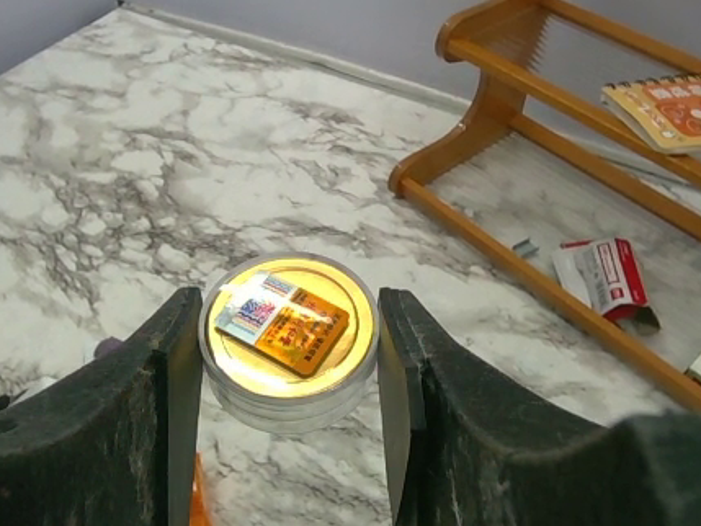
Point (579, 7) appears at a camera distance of 0.577 metres.
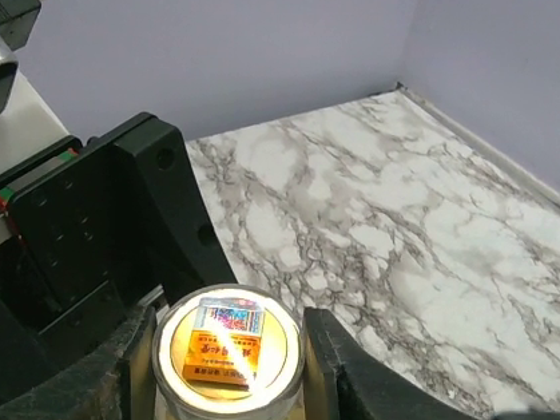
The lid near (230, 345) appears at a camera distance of 0.131 metres.
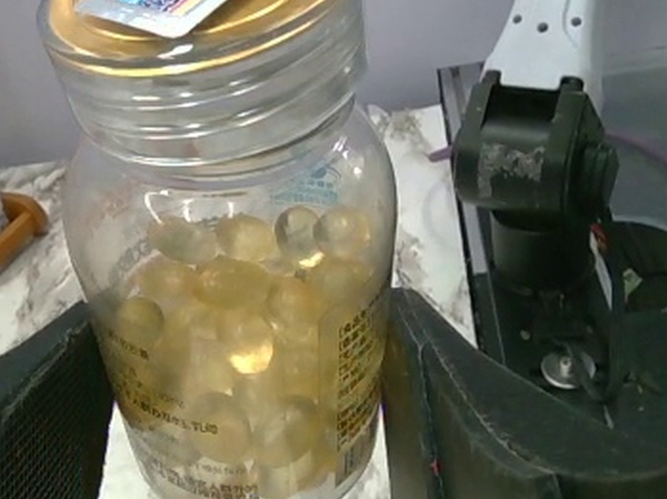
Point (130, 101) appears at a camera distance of 0.078 metres.
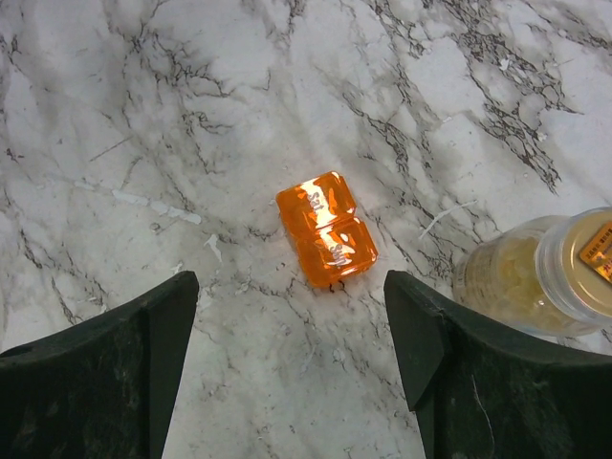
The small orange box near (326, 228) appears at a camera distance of 0.202 metres.
